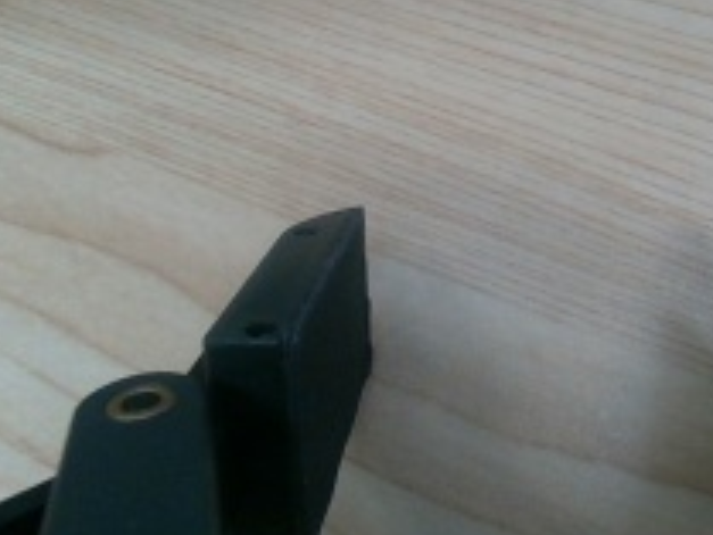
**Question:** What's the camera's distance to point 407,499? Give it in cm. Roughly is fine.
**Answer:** 10 cm

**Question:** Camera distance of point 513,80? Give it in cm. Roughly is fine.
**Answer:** 13 cm

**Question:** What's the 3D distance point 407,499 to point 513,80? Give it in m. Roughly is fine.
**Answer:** 0.07 m

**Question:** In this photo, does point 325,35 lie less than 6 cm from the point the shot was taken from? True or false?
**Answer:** false

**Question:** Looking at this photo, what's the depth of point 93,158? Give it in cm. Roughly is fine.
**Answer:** 13 cm

